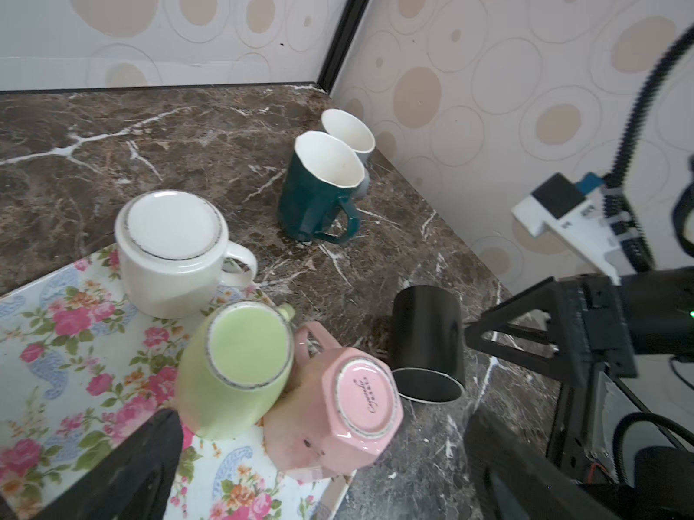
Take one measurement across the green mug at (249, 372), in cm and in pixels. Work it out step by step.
True size ~ 7.5 cm
Opposite edges: (179, 364), (288, 377)
Size in the image = sqrt((288 - 179)**2 + (377 - 364)**2) = 110 px
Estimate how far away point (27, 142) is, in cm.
31.2
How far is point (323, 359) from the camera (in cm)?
21.5
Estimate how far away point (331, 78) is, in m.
0.69
